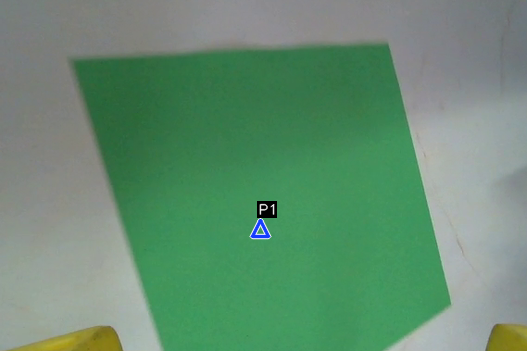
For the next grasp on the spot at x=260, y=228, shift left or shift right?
left
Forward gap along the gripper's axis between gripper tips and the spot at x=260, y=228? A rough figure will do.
101 millimetres
